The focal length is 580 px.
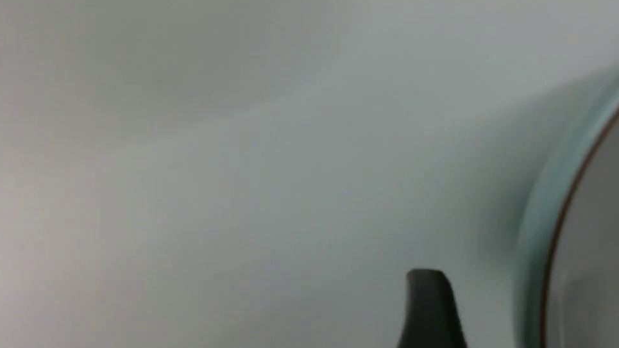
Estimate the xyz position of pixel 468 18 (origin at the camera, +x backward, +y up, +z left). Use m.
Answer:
(-0.140, 0.038, -0.039)

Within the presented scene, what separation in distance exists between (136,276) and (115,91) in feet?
0.144

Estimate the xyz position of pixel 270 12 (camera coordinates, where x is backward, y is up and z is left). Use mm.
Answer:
(-137, 38, 9)

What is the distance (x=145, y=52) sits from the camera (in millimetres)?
136

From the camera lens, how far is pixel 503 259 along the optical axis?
0.148m

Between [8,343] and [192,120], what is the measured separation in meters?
0.068

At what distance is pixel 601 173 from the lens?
0.149m

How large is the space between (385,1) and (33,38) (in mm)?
81

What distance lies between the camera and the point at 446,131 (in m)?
0.143

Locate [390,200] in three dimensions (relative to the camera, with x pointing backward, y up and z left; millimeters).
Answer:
(-144, -7, -20)

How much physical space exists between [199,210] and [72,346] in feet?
0.144

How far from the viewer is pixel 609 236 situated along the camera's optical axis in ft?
0.497

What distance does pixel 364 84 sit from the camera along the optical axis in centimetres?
14.0

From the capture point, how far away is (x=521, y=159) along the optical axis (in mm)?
145

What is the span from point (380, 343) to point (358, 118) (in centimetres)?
5.8

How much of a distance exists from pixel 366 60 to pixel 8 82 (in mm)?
82

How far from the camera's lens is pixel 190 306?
14.3 centimetres

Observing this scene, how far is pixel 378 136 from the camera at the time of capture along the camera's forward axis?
5.58 inches
